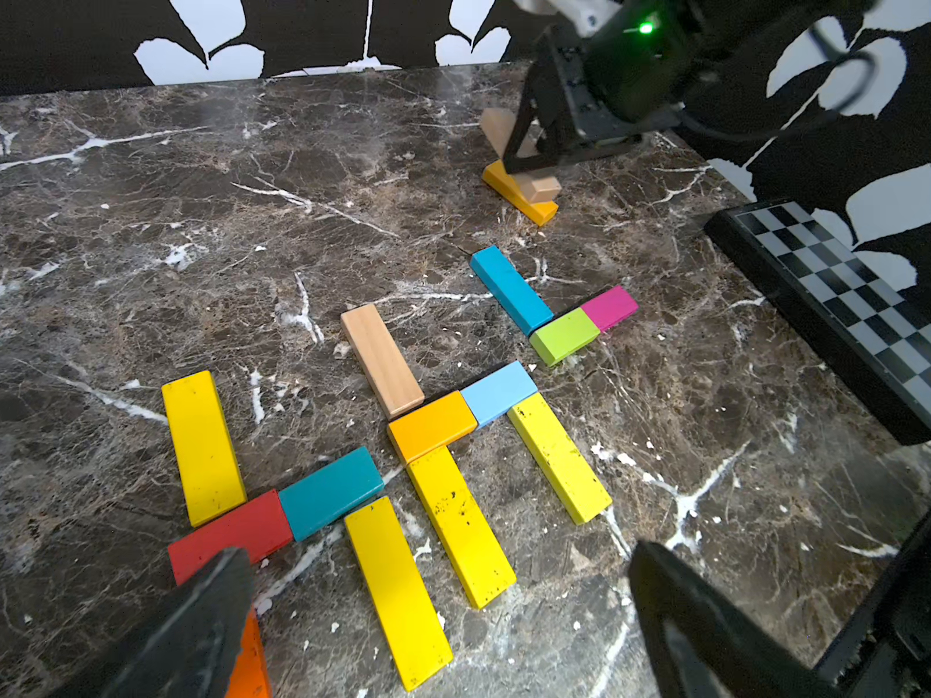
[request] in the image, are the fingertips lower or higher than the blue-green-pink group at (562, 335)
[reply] The fingertips are lower in the image.
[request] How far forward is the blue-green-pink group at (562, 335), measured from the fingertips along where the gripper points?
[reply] 24.7 centimeters forward.
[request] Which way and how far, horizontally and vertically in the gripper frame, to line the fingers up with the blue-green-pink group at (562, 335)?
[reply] It's 11.3 centimeters right and 6.6 centimeters down.
